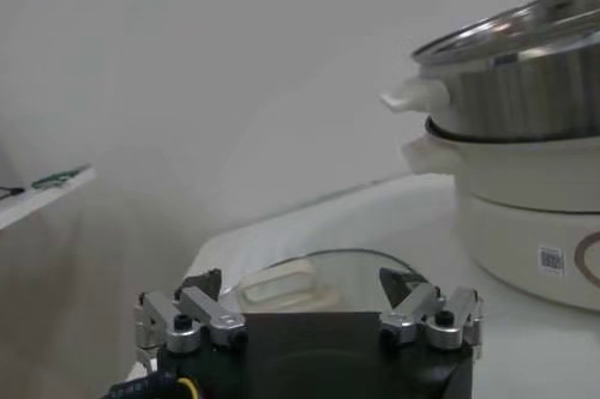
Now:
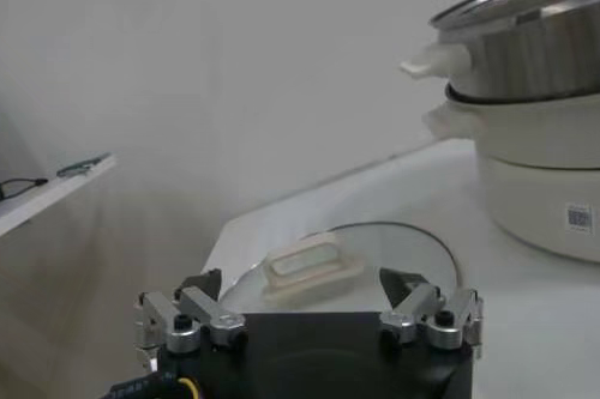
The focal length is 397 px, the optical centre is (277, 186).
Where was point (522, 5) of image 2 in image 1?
[500, 47]
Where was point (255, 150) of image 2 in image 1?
[238, 169]
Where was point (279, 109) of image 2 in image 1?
[264, 129]
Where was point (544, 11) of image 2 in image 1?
[521, 54]
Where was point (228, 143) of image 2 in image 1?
[211, 160]
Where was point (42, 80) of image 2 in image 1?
[25, 88]
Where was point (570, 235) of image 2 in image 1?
[543, 276]
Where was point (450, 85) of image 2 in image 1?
[430, 118]
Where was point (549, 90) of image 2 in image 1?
[524, 132]
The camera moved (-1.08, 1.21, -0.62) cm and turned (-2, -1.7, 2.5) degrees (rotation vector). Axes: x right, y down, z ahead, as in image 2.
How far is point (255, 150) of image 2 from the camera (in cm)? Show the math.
Match in image 1: (238, 169)
Lens distortion: small
With the camera's turn undone = (238, 169) rotated by (2, 1.7, -2.5) degrees = (249, 157)
Parallax in y = 157 - 150 = 7 px, too small to triangulate
Depth by eye ≈ 75.4 cm
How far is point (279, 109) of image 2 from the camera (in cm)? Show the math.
Match in image 1: (264, 129)
Lens distortion: small
With the camera's turn undone = (264, 129) rotated by (2, 1.7, -2.5) degrees = (273, 115)
Parallax in x = 273 - 279 = -6 px, too small to triangulate
Depth by eye ≈ 72.1 cm
